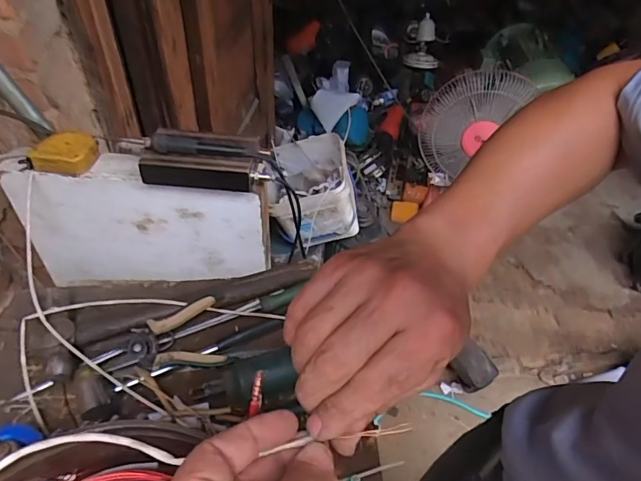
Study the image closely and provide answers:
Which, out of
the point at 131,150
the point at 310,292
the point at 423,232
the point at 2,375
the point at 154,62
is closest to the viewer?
the point at 310,292

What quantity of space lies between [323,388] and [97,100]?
0.861m

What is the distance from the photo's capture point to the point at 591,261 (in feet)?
5.479

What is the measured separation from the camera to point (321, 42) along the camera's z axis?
76.20 inches

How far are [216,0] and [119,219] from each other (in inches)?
21.86

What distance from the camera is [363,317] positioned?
8.68 inches

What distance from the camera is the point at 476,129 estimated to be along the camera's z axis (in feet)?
4.867

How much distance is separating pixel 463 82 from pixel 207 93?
83.1 cm

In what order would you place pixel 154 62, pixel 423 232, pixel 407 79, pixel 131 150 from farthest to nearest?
1. pixel 407 79
2. pixel 154 62
3. pixel 131 150
4. pixel 423 232

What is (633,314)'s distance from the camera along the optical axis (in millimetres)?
1538

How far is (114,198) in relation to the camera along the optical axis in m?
0.663

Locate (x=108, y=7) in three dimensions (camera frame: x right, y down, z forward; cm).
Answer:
(-37.2, -41.0, 84.0)

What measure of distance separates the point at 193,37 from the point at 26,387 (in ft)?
2.331

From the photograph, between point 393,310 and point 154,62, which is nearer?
point 393,310

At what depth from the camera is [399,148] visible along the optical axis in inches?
78.96

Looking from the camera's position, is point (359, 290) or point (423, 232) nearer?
point (359, 290)

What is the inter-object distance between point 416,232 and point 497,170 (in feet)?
0.300

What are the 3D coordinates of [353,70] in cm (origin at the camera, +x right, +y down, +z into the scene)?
(13.9, -71.8, 198.5)

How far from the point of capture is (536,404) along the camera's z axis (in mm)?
459

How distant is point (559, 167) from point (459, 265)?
0.425ft

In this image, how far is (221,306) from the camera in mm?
618

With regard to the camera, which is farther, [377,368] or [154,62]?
[154,62]

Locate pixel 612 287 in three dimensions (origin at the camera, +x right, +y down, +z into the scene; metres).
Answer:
(1.037, 0.165, 1.636)
